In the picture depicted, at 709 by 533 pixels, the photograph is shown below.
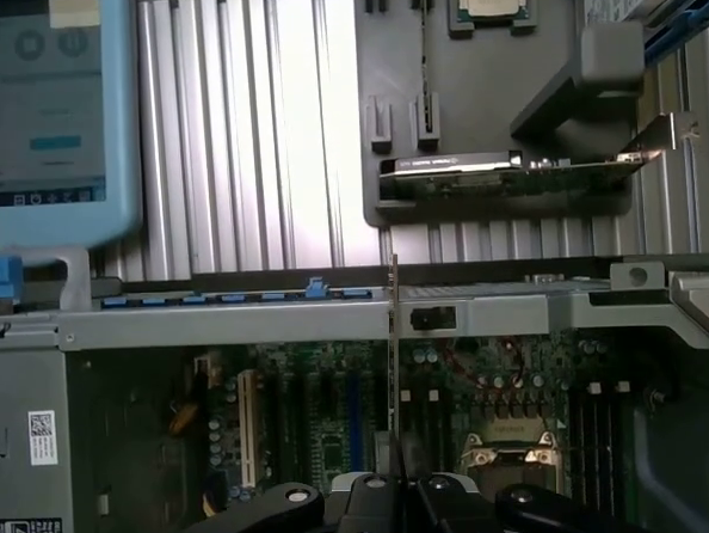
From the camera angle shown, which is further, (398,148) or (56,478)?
(398,148)

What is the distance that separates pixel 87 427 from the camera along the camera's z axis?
0.773 ft

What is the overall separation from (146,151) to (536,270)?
1.067 ft

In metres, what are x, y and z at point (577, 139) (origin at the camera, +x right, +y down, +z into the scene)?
(0.172, -0.098, 0.359)

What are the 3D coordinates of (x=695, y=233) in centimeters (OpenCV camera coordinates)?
(26.6, -2.6, 36.0)

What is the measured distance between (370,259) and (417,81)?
143 millimetres

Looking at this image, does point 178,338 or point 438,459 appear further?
point 438,459

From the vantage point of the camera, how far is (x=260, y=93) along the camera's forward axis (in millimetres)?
383

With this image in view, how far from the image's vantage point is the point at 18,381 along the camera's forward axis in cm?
22.2

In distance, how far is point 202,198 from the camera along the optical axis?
0.384 meters

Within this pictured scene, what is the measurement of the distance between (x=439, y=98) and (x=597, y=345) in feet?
0.727

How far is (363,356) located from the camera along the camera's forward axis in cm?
36.1

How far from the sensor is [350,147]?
37.7 centimetres

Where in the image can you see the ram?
(393,337)

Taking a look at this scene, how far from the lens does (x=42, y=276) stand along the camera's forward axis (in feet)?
0.867

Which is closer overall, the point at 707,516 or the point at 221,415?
the point at 707,516

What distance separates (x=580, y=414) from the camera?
1.137 ft

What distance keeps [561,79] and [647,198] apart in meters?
0.164
